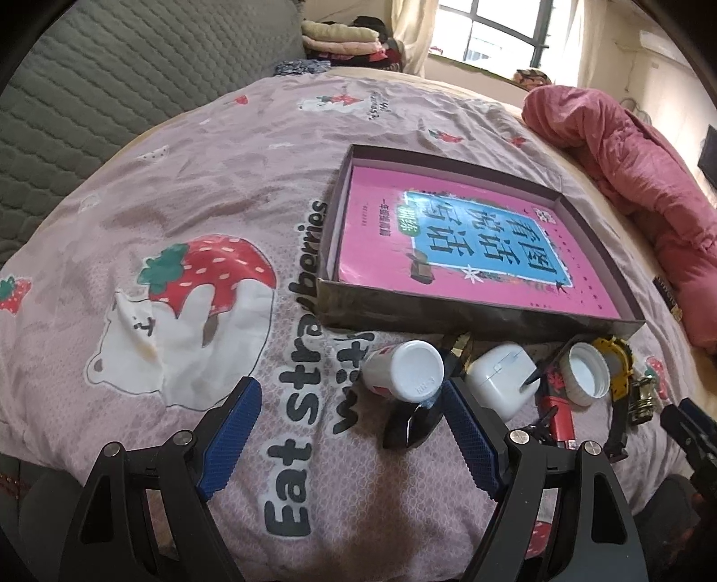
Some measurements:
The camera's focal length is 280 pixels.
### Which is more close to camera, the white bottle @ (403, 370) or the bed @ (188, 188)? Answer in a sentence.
It's the white bottle.

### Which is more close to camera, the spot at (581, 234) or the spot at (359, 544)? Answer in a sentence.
It's the spot at (359, 544).

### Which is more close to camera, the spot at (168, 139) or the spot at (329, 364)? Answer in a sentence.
It's the spot at (329, 364).

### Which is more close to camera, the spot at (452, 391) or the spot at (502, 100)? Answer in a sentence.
It's the spot at (452, 391).

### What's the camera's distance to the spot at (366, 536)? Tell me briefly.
Estimated at 102 millimetres.

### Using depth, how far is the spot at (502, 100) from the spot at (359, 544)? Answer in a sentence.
They're about 3285 millimetres apart.

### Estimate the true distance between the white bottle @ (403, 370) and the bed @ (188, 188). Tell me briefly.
Approximately 276 millimetres.

